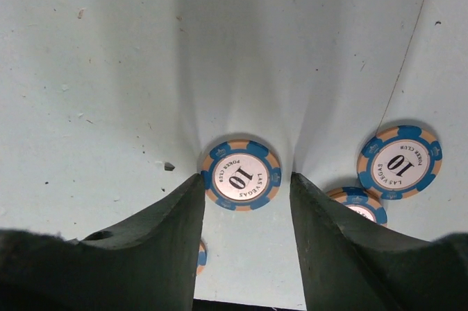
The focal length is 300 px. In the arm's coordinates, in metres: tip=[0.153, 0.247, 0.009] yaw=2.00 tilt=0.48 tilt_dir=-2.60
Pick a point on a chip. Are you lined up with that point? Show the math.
Chip: pixel (400, 158)
Spot straight below the gripper: (247, 180)
Offset right in the image: about 0.073 m
Offset up in the image: about 0.013 m
Image right, in the arm's axes = (cos(yaw), sin(yaw)) = (cos(2.00), sin(2.00)) = (-0.416, 0.909)
Image up, in the arm's axes = (-sin(yaw), cos(yaw)) = (-0.909, -0.416)
Move = offset right * image right + offset up * image up = 0.073 * (-0.416, 0.909) + 0.013 * (-0.909, -0.416) = (-0.042, 0.061) m
Goal = tip + move = (0.153, 0.247) + (-0.042, 0.061) = (0.111, 0.308) m
Distance to move = sqrt((-0.042)^2 + 0.061^2) = 0.074 m
Lined up (within 0.02 m)? 0.074 >= 0.02, so no
